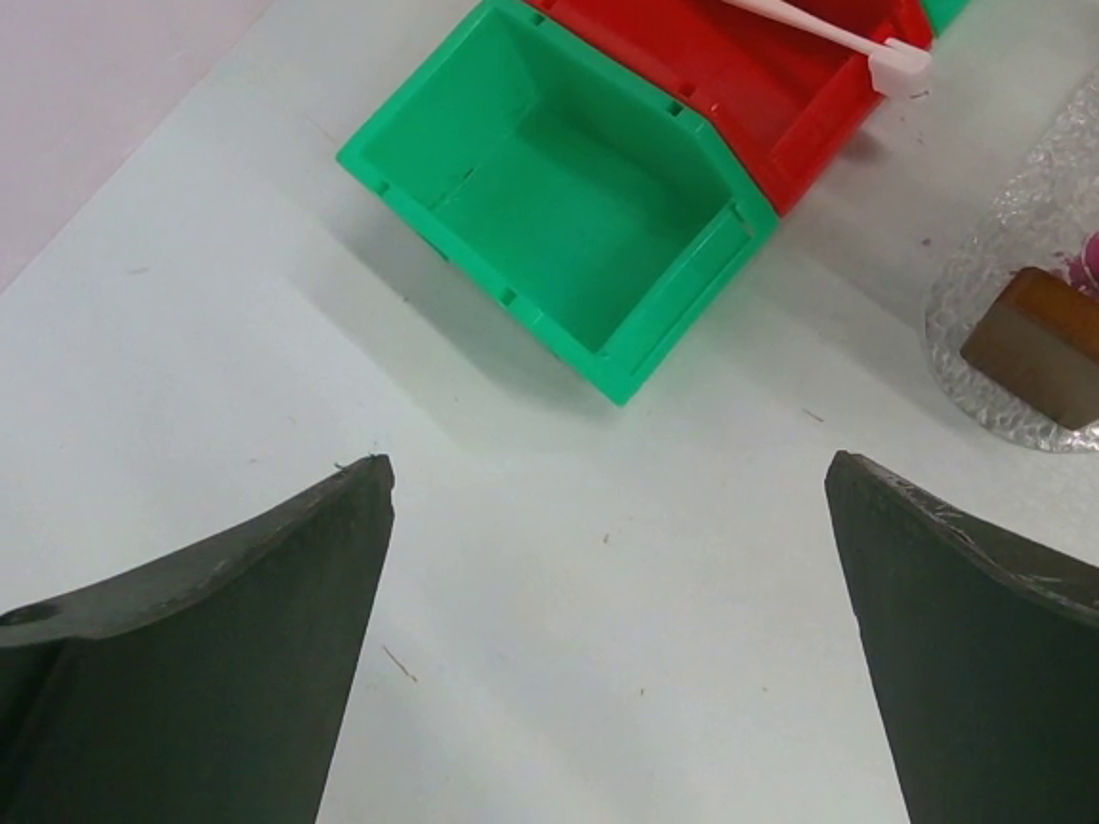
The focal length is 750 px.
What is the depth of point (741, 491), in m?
0.362
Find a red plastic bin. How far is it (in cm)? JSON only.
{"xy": [787, 94], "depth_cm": 40.9}
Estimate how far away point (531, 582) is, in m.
0.372
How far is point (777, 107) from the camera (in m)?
0.408
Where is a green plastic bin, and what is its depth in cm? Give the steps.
Position in the image: (586, 199)
Edges: (428, 62), (706, 302)
Span in the image = √((706 - 428)² + (302 - 62)²) = 367 px
Actual span ≈ 18.5 cm
Distance from the camera = focal length · actual span / span in the image = 750 · 18.5 / 367 = 37.8 cm
